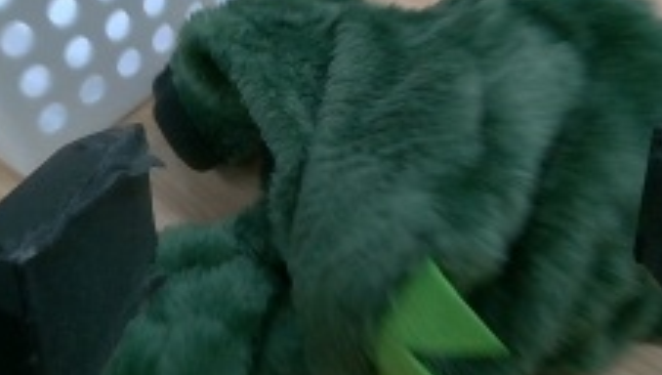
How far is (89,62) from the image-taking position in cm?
19.0

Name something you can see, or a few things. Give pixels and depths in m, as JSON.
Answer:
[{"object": "green plush toy", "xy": [429, 159], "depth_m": 0.132}]

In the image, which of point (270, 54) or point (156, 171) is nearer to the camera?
point (270, 54)

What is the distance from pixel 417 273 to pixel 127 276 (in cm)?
5.7

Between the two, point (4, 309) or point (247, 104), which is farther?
point (247, 104)

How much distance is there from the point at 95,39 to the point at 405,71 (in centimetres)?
9.7

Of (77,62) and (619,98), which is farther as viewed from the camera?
(77,62)

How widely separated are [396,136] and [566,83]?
1.72 inches

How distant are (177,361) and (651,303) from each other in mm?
112

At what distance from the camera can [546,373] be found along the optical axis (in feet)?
0.520

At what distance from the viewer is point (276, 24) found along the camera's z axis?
16.8 cm

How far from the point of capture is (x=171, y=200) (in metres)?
0.198

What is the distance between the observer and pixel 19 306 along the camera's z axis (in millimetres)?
65

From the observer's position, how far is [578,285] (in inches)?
5.44

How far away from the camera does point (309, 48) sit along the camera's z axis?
0.164 m

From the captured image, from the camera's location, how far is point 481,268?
12.6 centimetres

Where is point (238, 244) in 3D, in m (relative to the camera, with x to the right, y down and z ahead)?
(-0.025, 0.015, 0.175)

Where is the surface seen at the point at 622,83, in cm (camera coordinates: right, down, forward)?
(7.0, -2.5, 15.0)
